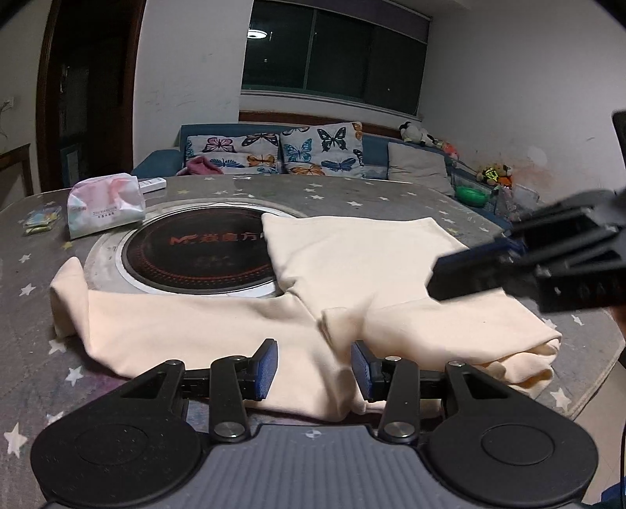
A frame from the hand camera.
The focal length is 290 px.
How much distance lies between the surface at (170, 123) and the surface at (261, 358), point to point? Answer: The vector from the surface at (170, 123) to the surface at (261, 358) has a length of 7.0 feet.
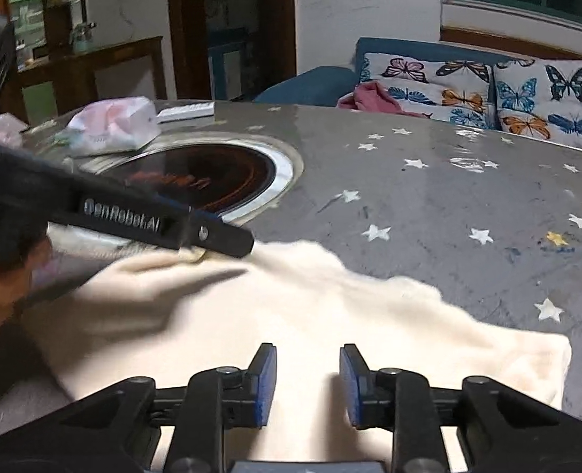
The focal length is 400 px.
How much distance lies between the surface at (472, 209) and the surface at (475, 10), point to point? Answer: The vector from the surface at (472, 209) to the surface at (475, 10) has a length of 7.5 feet.
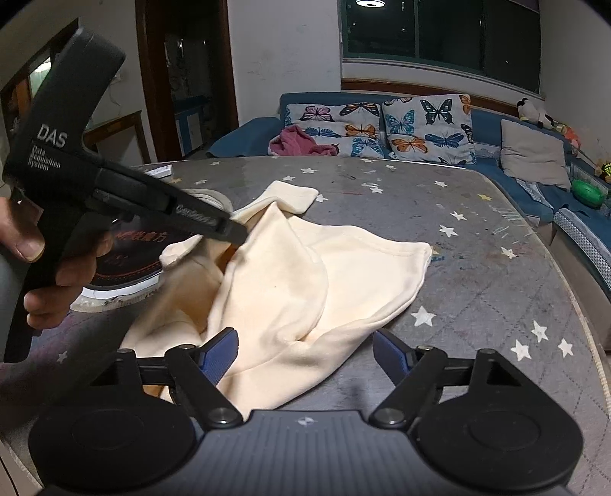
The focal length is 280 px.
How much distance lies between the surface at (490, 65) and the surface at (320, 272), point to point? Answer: The vector from the surface at (490, 65) to the surface at (320, 272) has a length of 9.9 feet.
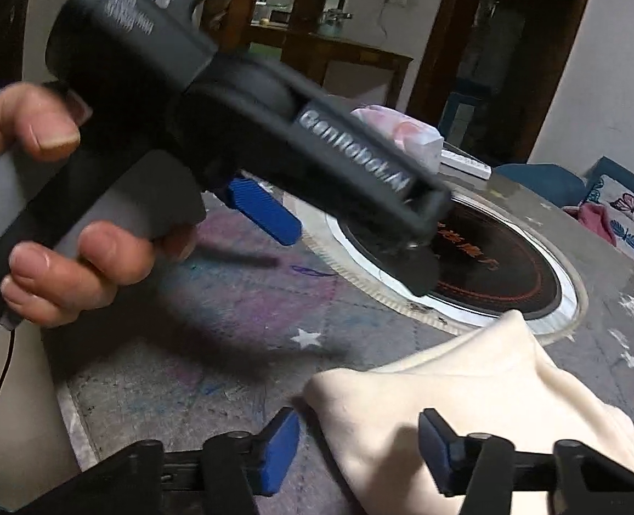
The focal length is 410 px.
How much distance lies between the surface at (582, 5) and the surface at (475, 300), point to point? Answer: The vector from the surface at (582, 5) to the surface at (475, 300) has a length of 7.1 feet.
